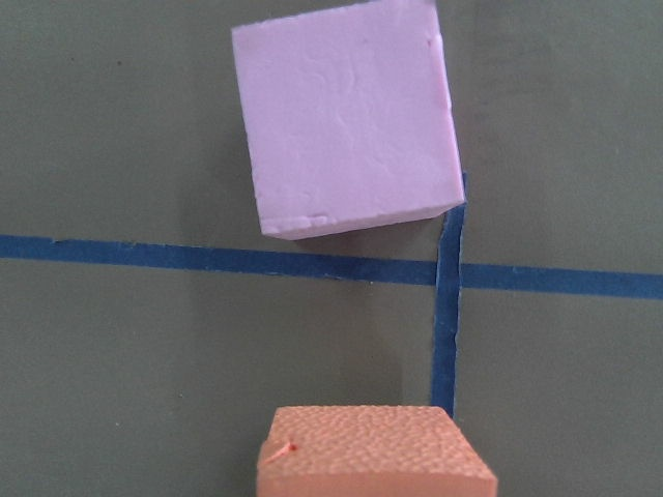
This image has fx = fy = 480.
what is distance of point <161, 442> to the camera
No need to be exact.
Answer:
Depth: 197 mm.
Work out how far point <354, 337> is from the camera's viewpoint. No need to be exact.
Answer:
Looks like 193 mm.
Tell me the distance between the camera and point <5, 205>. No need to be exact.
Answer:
201 mm from the camera.
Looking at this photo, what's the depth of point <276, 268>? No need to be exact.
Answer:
Approximately 195 mm.
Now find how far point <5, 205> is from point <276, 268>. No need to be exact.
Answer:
I'd say 117 mm.
